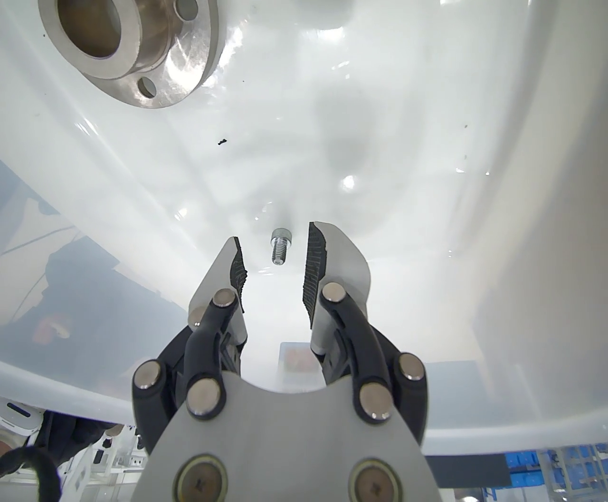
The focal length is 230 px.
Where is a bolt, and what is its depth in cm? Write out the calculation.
Position in the image: (280, 247)
Edges: (281, 227), (281, 265)
Apparent size = 265 - 227 = 38 px
Actual size ≈ 2.3 cm
Depth = focal length * actual size / apparent size = 230 * 2.3 / 38 = 13.9 cm
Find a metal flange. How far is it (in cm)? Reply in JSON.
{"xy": [161, 81], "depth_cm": 7.6}
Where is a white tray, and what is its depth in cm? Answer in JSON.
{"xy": [427, 142], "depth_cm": 9.2}
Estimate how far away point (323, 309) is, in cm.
8.2
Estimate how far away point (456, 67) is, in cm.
7.1
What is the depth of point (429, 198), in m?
0.112
